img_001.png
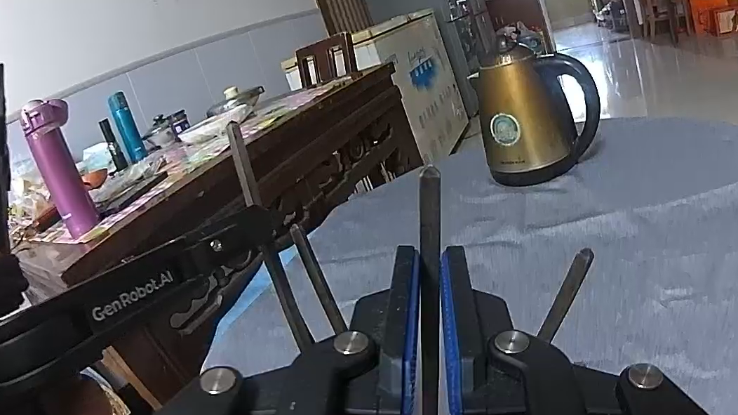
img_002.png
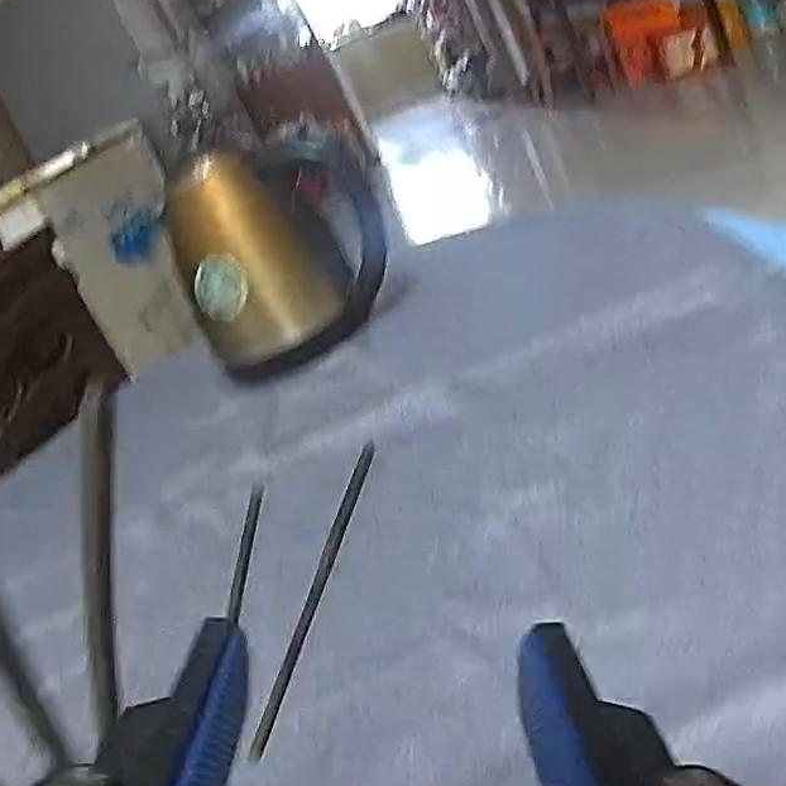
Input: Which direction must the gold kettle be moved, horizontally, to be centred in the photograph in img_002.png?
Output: Right.
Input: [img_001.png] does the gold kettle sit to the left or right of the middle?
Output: Right.
